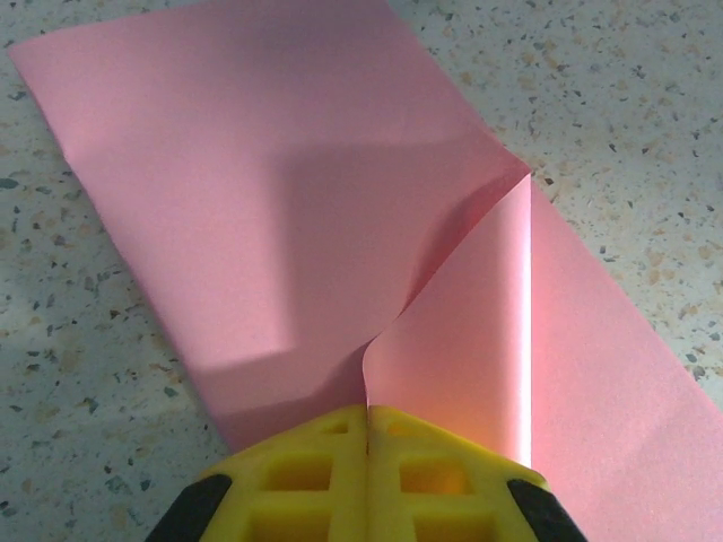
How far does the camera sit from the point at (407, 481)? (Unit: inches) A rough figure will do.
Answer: 3 in
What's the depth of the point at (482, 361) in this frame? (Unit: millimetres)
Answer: 100 mm
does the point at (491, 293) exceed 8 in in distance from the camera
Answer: No
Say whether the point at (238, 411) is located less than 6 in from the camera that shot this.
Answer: Yes
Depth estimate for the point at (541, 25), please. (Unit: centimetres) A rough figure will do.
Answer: 13 cm
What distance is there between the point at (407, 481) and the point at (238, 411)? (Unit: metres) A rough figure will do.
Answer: 0.04 m
